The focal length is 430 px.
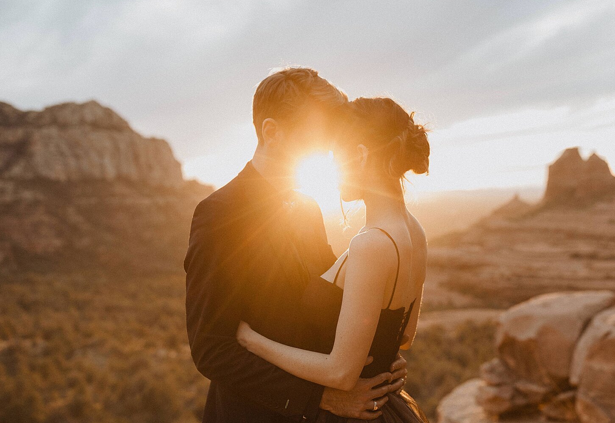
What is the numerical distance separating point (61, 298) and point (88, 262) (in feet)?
34.6

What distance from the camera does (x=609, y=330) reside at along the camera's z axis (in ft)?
19.8

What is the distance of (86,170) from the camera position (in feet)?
124

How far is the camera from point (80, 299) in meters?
23.3

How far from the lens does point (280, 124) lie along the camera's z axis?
2063mm

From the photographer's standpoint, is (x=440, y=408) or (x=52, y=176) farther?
(x=52, y=176)

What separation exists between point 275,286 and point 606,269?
3568 centimetres

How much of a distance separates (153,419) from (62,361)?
5.48 m

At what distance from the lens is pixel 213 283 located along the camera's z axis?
185cm

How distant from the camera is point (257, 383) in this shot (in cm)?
182

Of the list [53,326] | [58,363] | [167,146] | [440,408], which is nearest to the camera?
[440,408]

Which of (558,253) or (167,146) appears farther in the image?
(167,146)

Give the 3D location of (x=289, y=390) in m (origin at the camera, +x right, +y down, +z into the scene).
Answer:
(-0.07, 0.75, 1.82)

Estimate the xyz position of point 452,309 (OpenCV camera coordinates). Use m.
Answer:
(9.09, 6.16, 26.50)

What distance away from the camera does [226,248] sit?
190 centimetres

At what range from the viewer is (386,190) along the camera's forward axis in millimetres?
1940

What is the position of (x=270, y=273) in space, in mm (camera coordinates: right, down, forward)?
(-165, 277, 1944)

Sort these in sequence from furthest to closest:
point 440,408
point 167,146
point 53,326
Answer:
1. point 167,146
2. point 53,326
3. point 440,408

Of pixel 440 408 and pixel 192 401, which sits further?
pixel 192 401

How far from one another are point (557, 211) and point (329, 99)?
52487 millimetres

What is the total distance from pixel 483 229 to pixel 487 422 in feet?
142

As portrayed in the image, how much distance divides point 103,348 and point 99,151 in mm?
27806

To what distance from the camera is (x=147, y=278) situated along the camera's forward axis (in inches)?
1217
